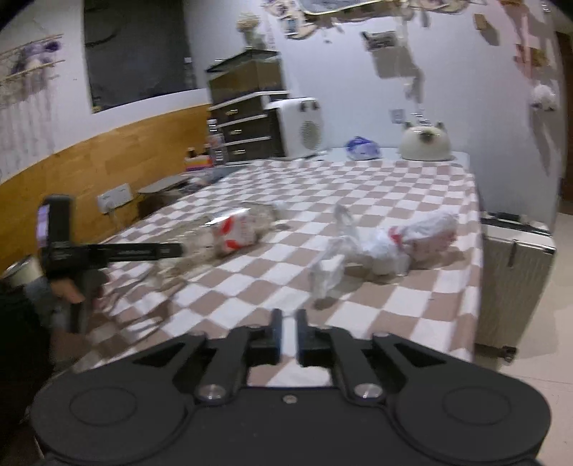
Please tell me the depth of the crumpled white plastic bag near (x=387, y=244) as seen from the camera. Depth: 10.6 inches.
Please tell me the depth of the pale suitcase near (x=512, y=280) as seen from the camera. Depth: 25.9 inches.
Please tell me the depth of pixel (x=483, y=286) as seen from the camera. Depth: 29.2 inches.
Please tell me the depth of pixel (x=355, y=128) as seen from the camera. Depth: 39.0 inches.
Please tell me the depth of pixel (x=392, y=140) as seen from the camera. Depth: 36.4 inches.
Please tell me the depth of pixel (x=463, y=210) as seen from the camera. Depth: 14.7 inches.
